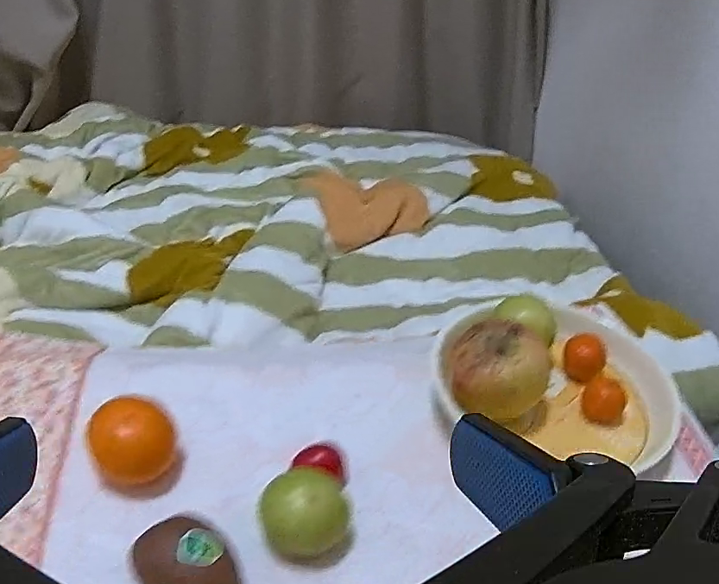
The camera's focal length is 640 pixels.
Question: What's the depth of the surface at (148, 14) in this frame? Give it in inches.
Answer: 52.5 inches

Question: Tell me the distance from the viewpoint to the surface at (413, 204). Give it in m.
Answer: 1.113 metres

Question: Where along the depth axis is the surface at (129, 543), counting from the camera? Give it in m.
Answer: 0.344 metres

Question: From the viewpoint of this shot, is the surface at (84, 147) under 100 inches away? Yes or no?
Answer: yes

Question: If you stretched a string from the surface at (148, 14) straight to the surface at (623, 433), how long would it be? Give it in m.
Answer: 1.333 metres

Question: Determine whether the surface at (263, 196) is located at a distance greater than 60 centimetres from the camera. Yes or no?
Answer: yes

